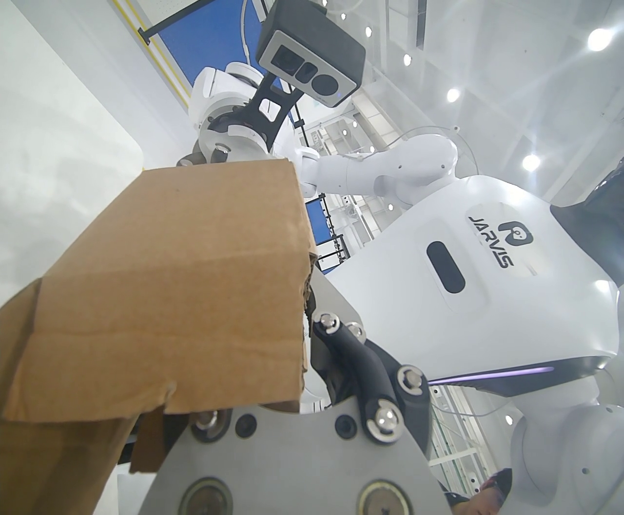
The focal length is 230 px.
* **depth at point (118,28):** 164.5 centimetres
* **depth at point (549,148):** 309.2 centimetres
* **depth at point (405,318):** 29.8 centimetres
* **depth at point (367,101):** 558.8 centimetres
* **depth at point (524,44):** 268.9 centimetres
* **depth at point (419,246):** 30.9 centimetres
